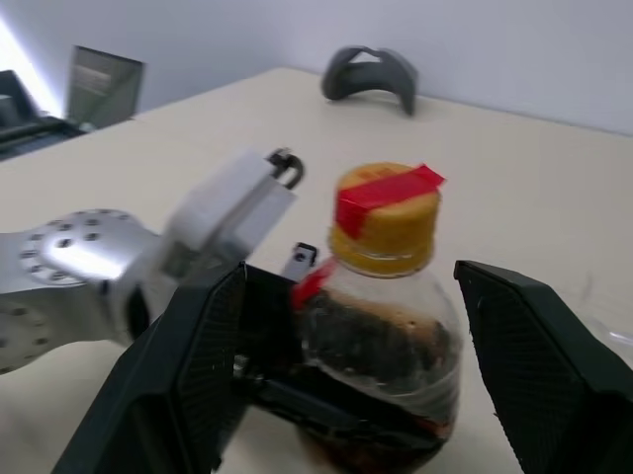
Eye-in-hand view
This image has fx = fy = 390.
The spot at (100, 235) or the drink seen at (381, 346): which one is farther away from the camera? The spot at (100, 235)
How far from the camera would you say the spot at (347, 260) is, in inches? 4 in
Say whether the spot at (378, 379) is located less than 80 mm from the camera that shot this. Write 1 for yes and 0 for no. 0
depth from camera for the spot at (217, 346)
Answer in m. 0.08 m
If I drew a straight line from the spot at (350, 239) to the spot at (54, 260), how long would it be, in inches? 6 in
